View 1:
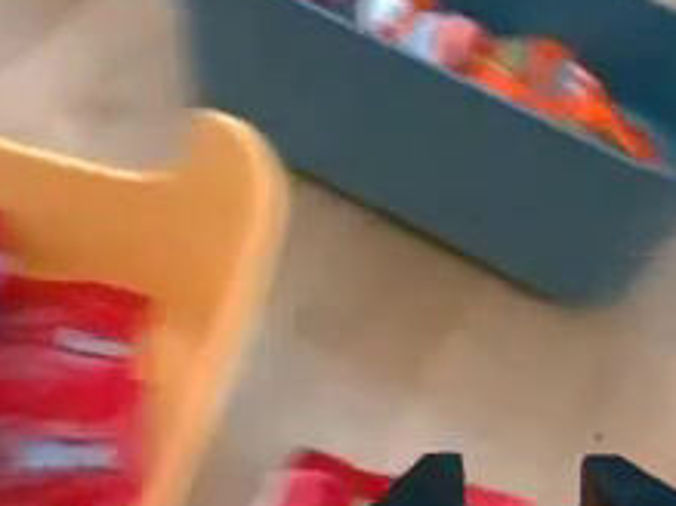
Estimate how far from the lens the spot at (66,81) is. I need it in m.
Approximately 0.381 meters.
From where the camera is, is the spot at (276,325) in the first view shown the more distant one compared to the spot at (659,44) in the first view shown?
No.
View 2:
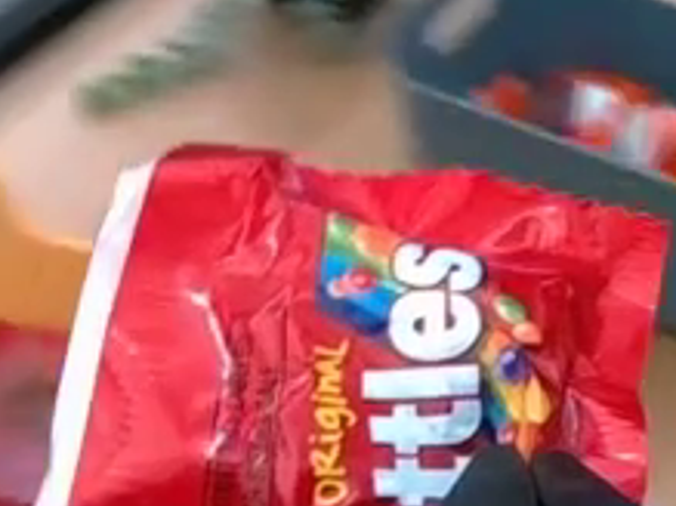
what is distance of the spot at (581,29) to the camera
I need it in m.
Approximately 0.432 meters.
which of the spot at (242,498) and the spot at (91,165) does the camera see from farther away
The spot at (91,165).
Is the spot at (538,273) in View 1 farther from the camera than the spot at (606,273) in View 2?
Yes.
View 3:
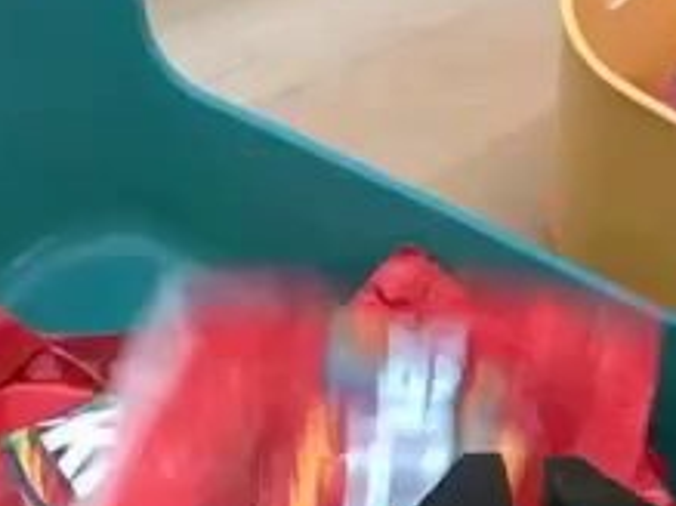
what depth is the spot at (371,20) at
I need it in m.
Approximately 0.322 meters.
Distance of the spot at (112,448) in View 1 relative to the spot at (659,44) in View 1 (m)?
Approximately 0.263 meters.
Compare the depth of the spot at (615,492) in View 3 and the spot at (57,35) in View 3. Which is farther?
The spot at (57,35) in View 3.
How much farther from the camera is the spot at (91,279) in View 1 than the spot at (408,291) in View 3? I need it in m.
0.093 meters.
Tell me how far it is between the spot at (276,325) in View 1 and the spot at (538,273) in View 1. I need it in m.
Approximately 0.088 meters.
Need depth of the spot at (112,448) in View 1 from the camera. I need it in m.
Approximately 0.255 meters.
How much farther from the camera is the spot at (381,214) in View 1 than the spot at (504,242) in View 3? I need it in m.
0.148 meters.
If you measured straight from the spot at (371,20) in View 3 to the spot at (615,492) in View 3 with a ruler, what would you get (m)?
Approximately 0.252 meters.
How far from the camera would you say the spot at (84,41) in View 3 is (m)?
Approximately 0.222 meters.
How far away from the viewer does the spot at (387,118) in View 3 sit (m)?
Approximately 0.296 meters.
